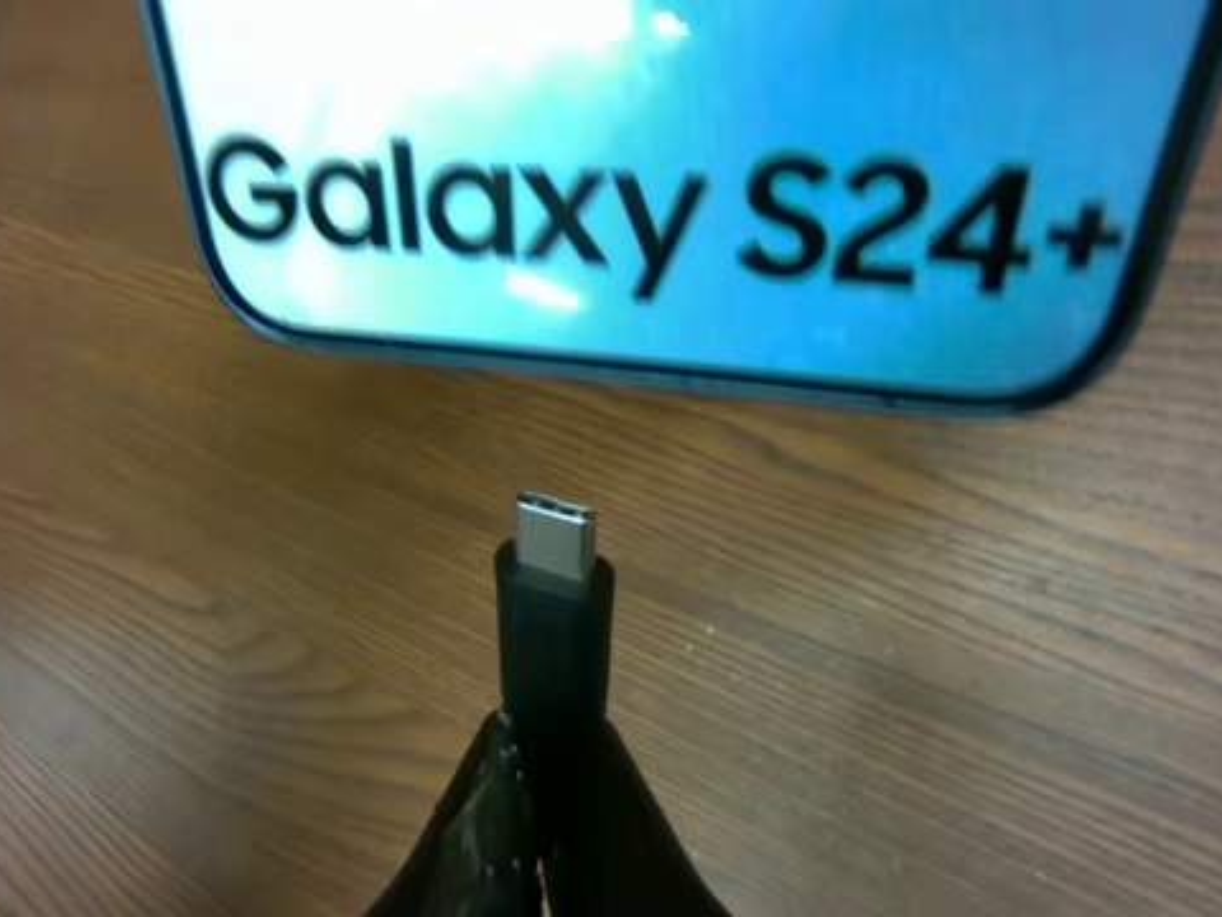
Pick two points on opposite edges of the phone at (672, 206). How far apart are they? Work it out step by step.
Real size ≈ 7.3 cm
Opposite edges: (189, 206), (1179, 206)
Size in pixels = 1179 − 189 = 990 px
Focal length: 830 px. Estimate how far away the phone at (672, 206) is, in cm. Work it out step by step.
Depth = focal length × real size ÷ size in pixels = 830 × 7.3 ÷ 990 = 6.1 cm
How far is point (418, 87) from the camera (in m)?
0.060
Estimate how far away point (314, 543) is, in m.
0.404
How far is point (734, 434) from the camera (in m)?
0.330
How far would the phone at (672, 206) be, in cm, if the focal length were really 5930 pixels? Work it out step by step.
Depth = focal length × real size ÷ size in pixels = 5930 × 7.3 ÷ 990 = 43.7 cm
